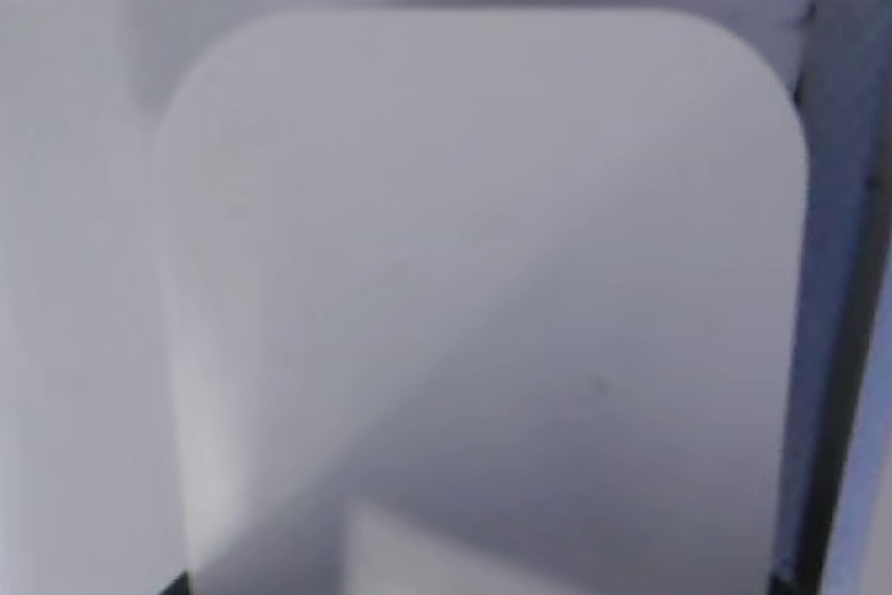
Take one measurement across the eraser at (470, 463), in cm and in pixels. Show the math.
Actual size ~ 6.2 cm
Edge pixels: (180, 463), (779, 463)
Apparent size = 779 - 180 = 599 px
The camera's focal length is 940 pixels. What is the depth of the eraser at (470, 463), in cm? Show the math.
Depth = focal length * actual size / apparent size = 940 * 6.2 / 599 = 9.7 cm
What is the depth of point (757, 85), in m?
0.089
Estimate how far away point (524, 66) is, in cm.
9.0
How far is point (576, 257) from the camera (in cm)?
9.3
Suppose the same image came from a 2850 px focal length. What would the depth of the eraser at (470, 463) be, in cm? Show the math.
Depth = focal length * actual size / apparent size = 2850 * 6.2 / 599 = 29.5 cm
